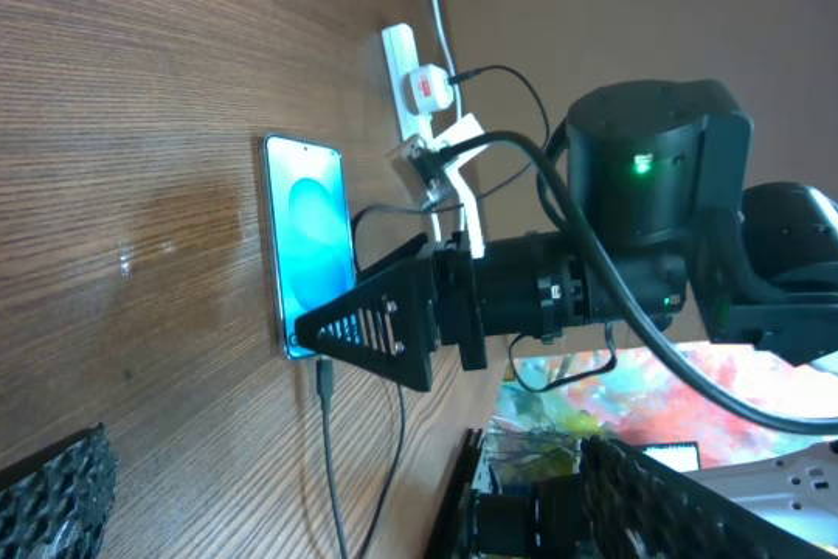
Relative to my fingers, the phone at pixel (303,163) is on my left.
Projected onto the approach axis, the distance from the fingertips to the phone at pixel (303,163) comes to 29.4 centimeters.
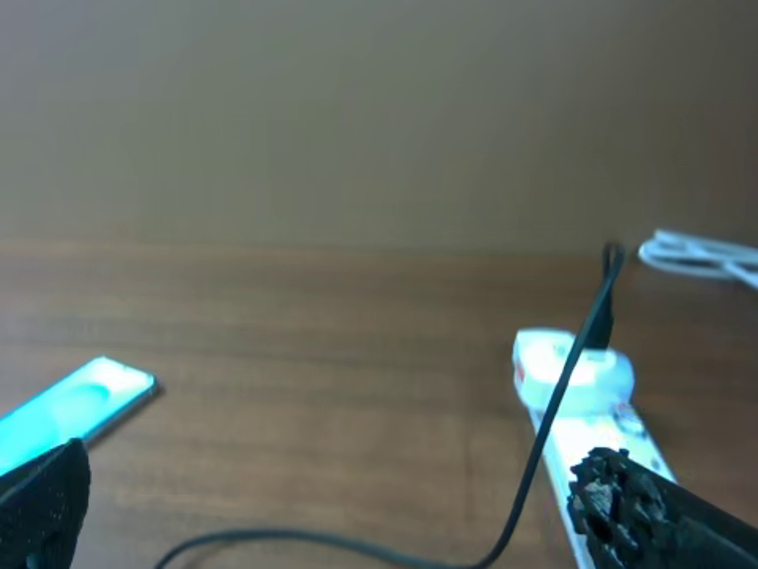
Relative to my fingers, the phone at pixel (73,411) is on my left.
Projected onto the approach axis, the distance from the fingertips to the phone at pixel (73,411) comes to 21.0 centimeters.
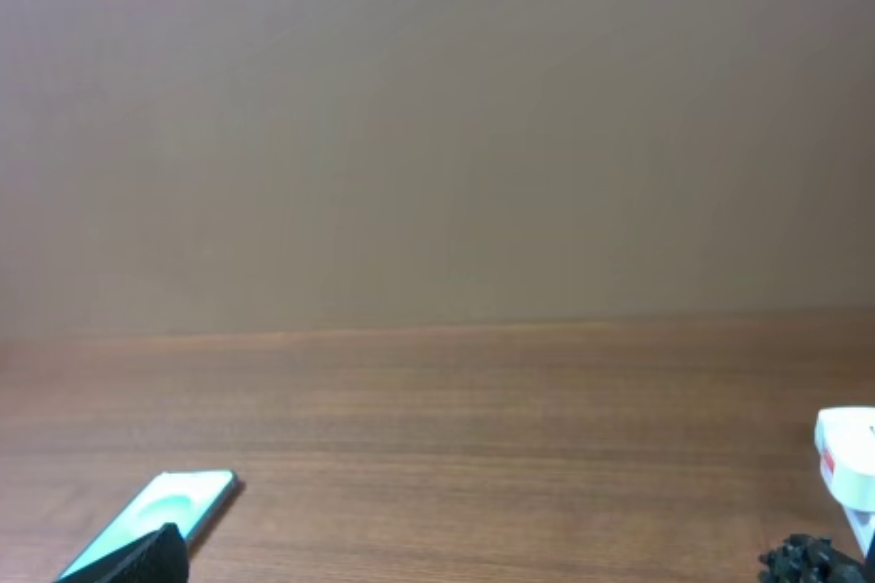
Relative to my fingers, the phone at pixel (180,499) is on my left.
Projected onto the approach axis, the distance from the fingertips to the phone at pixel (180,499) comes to 26.2 centimeters.
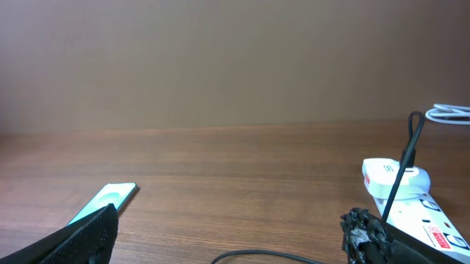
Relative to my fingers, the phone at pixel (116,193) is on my left.
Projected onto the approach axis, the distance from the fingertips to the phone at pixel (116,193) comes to 26.3 centimeters.
